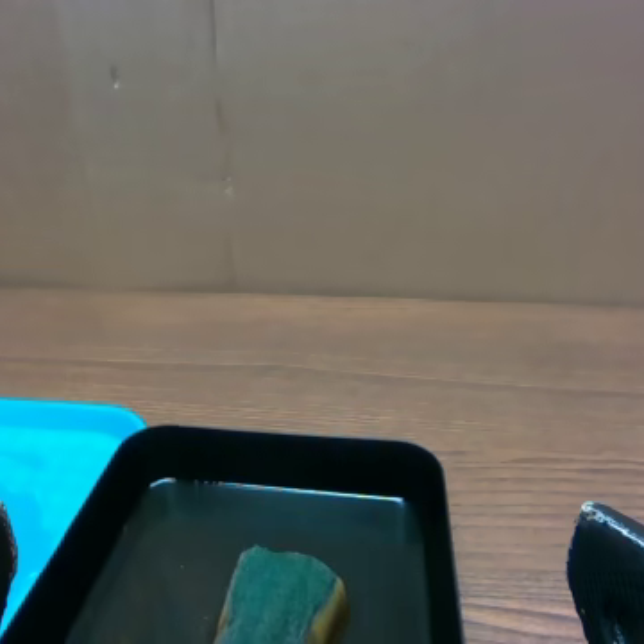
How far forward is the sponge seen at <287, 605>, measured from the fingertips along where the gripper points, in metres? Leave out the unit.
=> 0.111
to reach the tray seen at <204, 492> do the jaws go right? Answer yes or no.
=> no
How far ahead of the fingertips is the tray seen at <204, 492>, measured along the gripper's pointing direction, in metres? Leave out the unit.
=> 0.214
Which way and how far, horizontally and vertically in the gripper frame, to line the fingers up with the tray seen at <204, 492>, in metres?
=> left: 0.054, down: 0.178
